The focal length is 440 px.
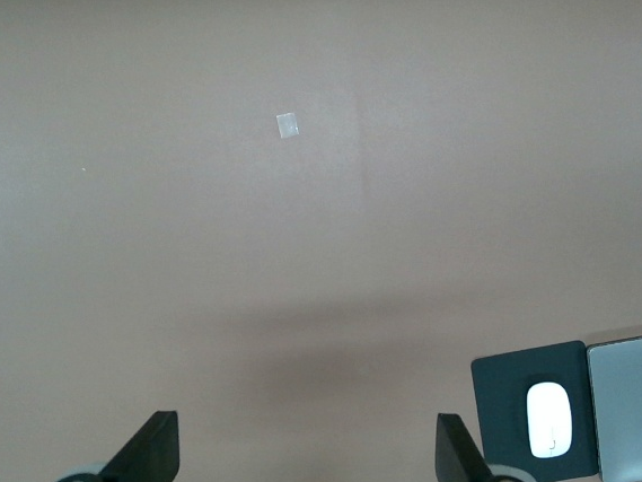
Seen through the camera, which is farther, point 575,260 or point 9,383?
point 9,383

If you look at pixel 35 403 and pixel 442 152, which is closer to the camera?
pixel 442 152

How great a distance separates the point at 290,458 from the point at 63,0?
68.6cm

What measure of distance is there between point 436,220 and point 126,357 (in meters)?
0.47

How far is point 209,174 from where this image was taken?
59.2 cm

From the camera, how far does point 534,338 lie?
594mm

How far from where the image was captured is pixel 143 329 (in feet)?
2.01

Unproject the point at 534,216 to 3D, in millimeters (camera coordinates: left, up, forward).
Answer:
(-288, 34, 581)

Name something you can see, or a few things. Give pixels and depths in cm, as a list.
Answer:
- table [305,462]: 62.1 cm

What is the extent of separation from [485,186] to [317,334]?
304 mm

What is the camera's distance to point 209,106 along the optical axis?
1.918 ft

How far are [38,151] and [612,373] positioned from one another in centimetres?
84.0

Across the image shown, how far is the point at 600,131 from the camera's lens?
56.9cm

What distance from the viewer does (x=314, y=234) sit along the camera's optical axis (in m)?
0.59

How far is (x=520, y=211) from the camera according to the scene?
0.58 m

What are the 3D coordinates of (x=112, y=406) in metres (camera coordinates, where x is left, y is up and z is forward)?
(0.299, -0.238, 0.624)

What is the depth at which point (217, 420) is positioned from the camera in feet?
2.04

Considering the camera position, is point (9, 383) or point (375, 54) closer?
point (375, 54)
